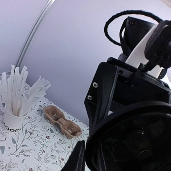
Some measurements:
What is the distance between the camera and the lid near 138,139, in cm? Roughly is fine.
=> 8
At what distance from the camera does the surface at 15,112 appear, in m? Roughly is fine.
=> 0.35
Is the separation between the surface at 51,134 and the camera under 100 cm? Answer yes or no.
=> Yes.
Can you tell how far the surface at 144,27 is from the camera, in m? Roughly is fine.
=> 0.17
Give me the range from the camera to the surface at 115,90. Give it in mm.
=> 158
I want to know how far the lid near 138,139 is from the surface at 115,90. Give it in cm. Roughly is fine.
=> 8
